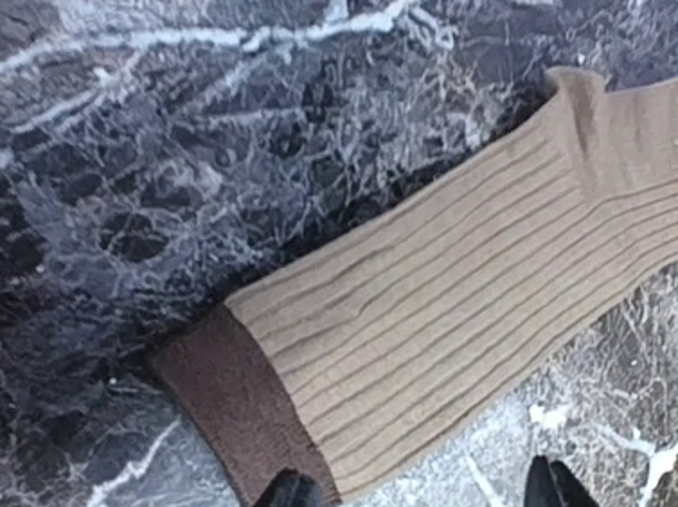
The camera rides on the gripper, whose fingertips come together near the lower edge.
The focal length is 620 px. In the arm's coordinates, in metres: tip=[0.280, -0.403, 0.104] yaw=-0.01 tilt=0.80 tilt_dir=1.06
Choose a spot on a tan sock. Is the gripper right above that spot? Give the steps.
Tan sock: at (391, 333)
Spot straight below the gripper: (285, 417)
Gap right in the image ≈ 0.035 m
Gap up in the image ≈ 0.025 m
Image right, in the arm's axes = (cos(yaw), sin(yaw)) = (cos(-0.01), sin(-0.01)) = (1.000, -0.010)
Image up, in the arm's axes = (-sin(yaw), cos(yaw)) = (0.010, 1.000)
Move = gap right × image right + gap up × image up = 0.035 × (1.000, -0.010) + 0.025 × (0.010, 1.000) = (0.035, 0.025) m
New position = tip + move = (0.280, -0.403) + (0.035, 0.025) = (0.315, -0.378) m
Distance to move = √(0.035² + 0.025²) = 0.043 m
Lined up (within 0.02 m)? 0.043 ≥ 0.02, so no
